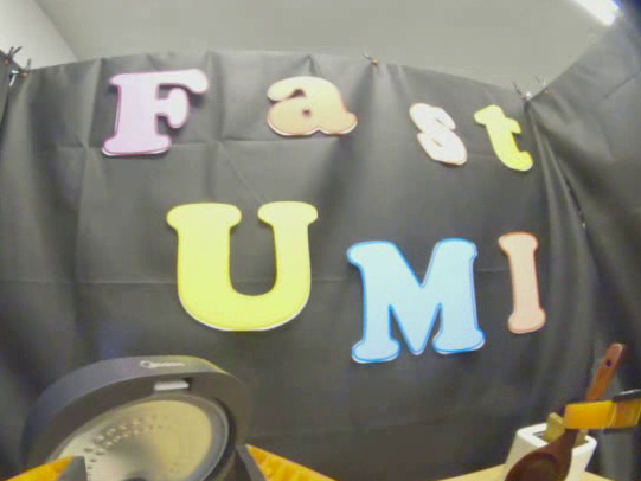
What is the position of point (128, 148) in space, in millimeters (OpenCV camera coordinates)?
(-487, -289, 880)

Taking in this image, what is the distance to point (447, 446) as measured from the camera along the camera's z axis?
841mm

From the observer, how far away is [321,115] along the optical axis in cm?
105.6

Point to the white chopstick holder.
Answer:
(576, 473)

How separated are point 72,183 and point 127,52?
7.931 ft

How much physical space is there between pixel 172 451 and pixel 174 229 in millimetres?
627

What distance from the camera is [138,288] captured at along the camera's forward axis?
2.494ft

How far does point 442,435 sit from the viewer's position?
0.845 m

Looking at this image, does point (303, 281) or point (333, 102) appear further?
point (333, 102)

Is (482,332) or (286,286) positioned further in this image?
(482,332)

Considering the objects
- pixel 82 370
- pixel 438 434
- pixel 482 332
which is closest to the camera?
pixel 82 370

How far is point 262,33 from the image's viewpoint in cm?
243.7

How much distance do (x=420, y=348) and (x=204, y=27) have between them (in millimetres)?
2700

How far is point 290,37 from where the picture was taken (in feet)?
8.204

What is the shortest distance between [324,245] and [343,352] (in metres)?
0.284

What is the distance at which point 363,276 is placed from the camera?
35.95 inches

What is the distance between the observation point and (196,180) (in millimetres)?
892

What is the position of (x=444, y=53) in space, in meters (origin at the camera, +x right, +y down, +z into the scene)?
(1.170, -1.620, 2.597)
